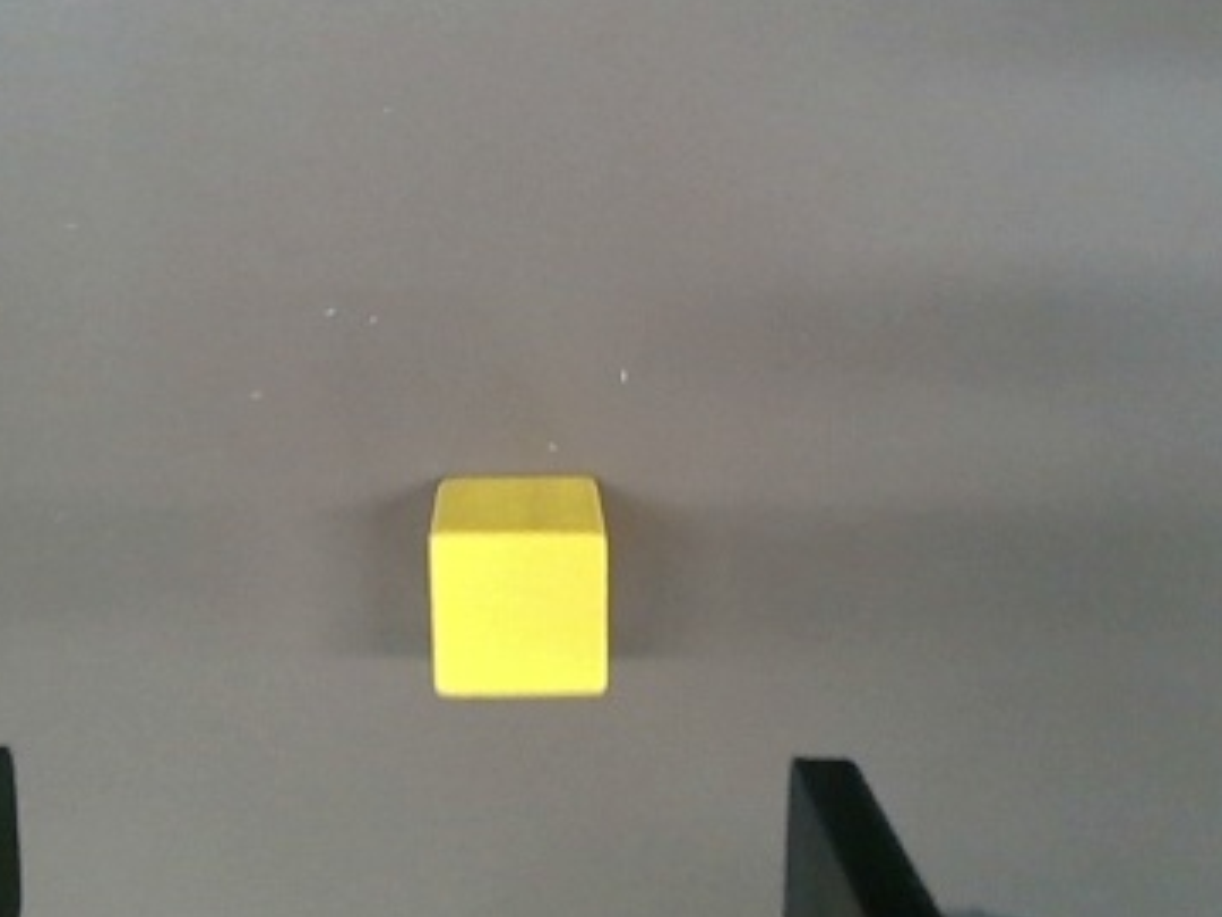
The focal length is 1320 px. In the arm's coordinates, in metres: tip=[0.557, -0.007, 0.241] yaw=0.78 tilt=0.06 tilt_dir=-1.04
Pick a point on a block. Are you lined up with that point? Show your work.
Block: pixel (521, 585)
Where the gripper would land: (469, 367)
Gap right in the image: about 0.014 m
Gap up in the image: about -0.051 m
Image right, in the arm's axes = (cos(yaw), sin(yaw)) = (cos(0.78), sin(0.78)) = (0.711, 0.703)
Image up, in the arm's axes = (-sin(yaw), cos(yaw)) = (-0.703, 0.711)
Move = gap right * image right + gap up * image up = 0.014 * (0.711, 0.703) + (-0.051) * (-0.703, 0.711) = (0.046, -0.026) m
New position = tip + move = (0.557, -0.007) + (0.046, -0.026) = (0.603, -0.033) m
Length of the move = sqrt(0.046^2 + (-0.026)^2) = 0.053 m
Lined up (within 0.02 m)? 0.053 >= 0.02, so no
